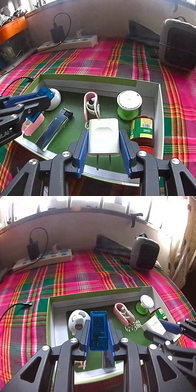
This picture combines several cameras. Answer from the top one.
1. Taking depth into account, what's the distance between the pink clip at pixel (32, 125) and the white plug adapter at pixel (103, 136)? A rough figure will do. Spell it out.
Five inches.
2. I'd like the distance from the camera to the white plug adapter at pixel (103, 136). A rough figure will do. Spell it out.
Four inches.
